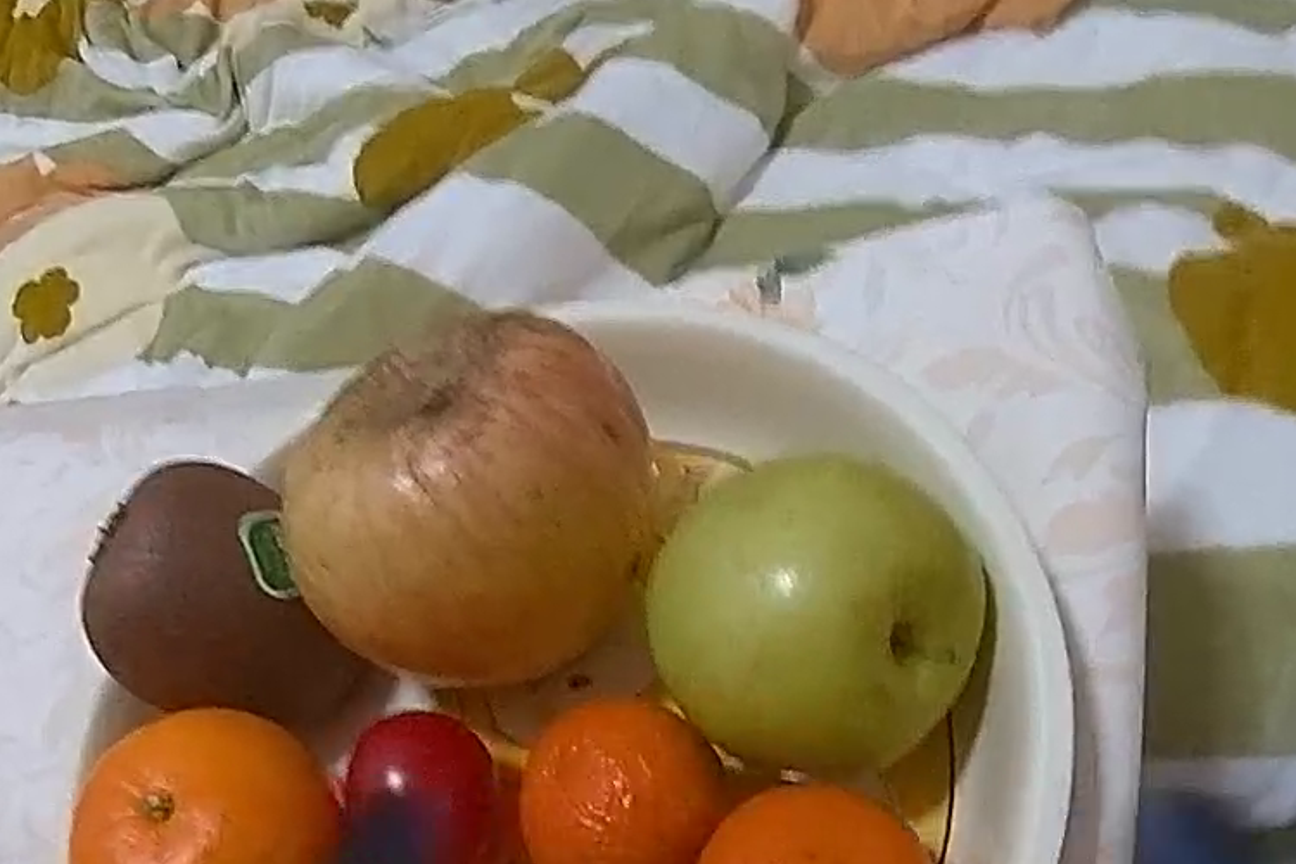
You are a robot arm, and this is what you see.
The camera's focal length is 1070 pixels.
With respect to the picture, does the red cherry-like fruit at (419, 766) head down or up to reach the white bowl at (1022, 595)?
up
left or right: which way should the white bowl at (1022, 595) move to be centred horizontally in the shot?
left
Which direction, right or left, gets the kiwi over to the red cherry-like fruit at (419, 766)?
right
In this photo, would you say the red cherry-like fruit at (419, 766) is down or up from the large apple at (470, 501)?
down
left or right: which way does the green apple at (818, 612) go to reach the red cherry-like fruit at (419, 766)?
left
